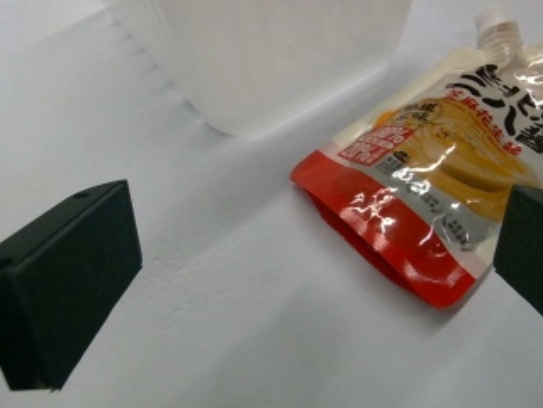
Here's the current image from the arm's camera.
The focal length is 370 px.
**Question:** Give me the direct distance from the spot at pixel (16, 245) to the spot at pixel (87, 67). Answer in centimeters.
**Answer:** 23.5 centimeters

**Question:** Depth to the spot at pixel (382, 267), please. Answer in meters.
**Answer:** 0.148 meters

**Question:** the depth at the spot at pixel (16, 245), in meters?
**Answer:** 0.064 meters

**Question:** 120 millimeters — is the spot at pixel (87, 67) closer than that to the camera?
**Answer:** no

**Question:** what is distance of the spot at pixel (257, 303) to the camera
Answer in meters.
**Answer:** 0.150 meters

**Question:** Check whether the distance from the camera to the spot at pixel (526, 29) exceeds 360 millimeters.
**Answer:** no

